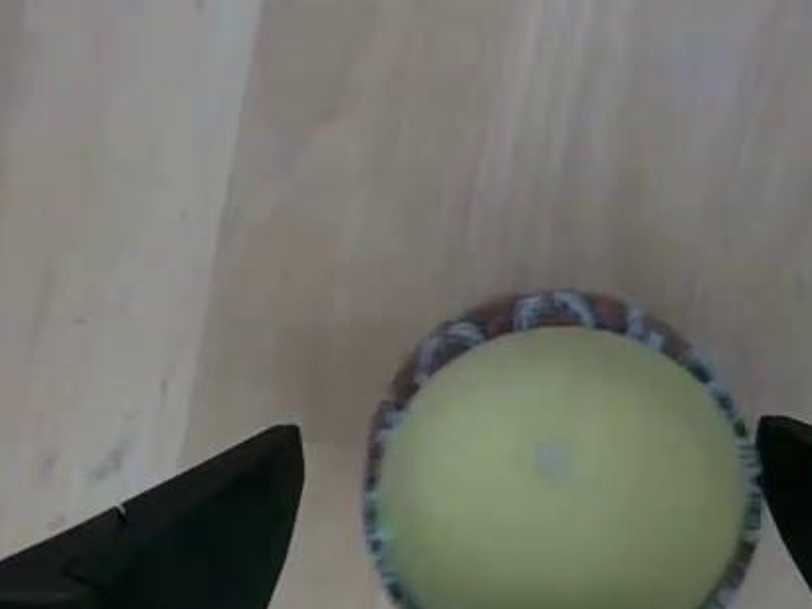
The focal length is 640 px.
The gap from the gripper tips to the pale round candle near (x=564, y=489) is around 0.013 m.
